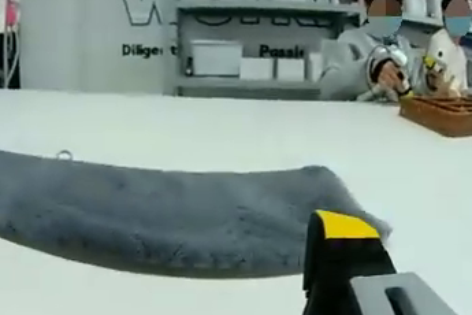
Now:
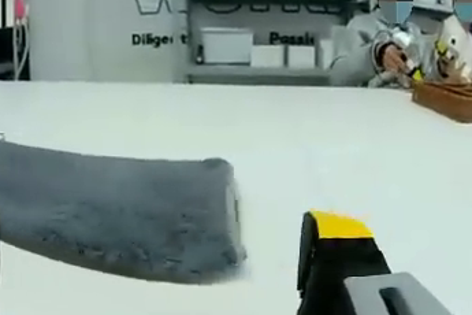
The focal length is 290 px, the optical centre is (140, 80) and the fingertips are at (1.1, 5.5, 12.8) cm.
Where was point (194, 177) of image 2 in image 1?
[192, 186]
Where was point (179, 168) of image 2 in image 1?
[178, 178]
